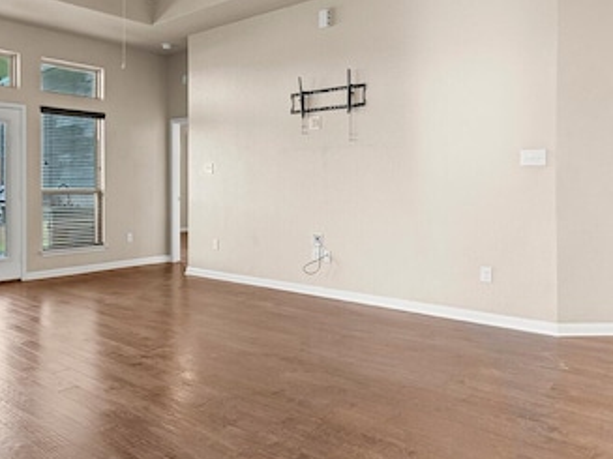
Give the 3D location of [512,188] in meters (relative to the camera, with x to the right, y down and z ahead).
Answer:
(1.64, -0.36, 4.68)

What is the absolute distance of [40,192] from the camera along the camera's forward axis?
20.4ft

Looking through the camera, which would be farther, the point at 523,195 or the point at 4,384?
the point at 523,195

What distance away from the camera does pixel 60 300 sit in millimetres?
5164

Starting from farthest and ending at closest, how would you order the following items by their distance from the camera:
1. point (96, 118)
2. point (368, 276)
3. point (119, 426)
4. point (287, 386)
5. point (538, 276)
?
1. point (96, 118)
2. point (368, 276)
3. point (538, 276)
4. point (287, 386)
5. point (119, 426)

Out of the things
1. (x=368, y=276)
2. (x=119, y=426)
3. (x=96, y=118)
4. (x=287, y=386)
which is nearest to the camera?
(x=119, y=426)

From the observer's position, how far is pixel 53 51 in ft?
20.3

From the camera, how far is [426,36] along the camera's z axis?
4.93m

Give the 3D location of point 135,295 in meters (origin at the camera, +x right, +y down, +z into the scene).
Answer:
(-1.85, 0.70, 5.57)

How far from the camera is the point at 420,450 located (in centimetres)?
253

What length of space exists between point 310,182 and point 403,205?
109cm

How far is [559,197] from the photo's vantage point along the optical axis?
452 centimetres

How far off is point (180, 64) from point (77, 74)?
5.29 ft

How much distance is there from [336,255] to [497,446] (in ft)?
10.3

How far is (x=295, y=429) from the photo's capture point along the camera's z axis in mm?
2644

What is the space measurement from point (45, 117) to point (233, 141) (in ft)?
7.90

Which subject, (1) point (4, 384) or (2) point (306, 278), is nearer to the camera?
(1) point (4, 384)

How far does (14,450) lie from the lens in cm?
225

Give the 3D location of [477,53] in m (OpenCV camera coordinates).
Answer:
(1.41, -1.51, 4.71)

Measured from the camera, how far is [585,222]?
4565mm

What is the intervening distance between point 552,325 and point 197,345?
2.74m

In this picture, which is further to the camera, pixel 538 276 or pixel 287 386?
pixel 538 276

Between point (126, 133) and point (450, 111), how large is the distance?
4.51 m
